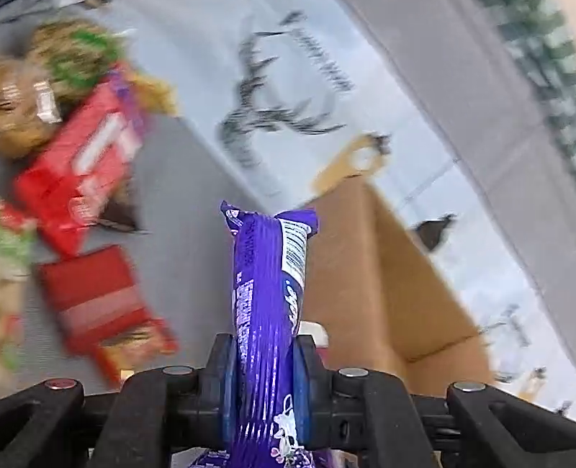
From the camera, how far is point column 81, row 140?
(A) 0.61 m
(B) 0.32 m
(B) 0.32 m
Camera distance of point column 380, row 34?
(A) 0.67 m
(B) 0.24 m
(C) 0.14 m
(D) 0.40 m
(A) 0.67 m
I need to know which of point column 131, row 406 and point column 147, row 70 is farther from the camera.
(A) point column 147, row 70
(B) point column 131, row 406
(A) point column 147, row 70
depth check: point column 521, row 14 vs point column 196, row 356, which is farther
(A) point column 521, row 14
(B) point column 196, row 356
(A) point column 521, row 14
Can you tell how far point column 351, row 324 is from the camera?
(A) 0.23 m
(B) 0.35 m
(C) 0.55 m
(B) 0.35 m
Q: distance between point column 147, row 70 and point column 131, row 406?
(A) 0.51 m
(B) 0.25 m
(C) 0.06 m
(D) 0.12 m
(A) 0.51 m
